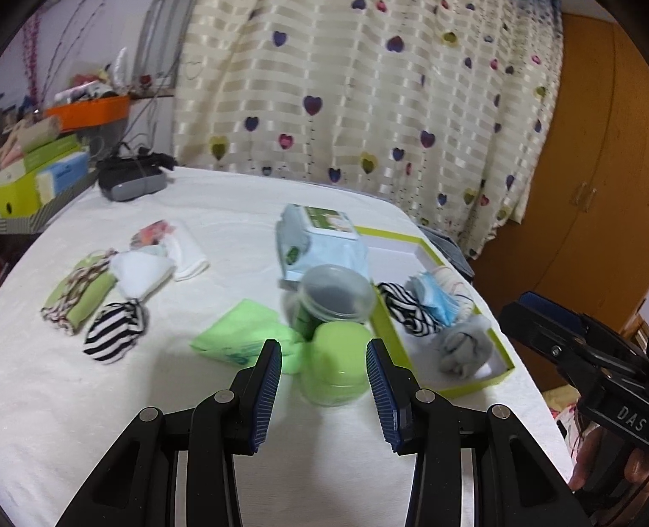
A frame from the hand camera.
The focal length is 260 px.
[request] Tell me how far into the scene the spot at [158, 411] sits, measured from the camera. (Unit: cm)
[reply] 6.1 centimeters
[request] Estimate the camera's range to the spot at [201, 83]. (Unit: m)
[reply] 0.489 meters
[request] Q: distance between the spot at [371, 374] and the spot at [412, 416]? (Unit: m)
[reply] 0.035 meters
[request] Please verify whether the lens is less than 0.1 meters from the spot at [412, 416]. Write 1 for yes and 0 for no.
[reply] 1
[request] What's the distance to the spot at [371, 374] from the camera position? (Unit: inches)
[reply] 4.0 inches
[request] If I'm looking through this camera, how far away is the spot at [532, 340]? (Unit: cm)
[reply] 9.5 centimeters
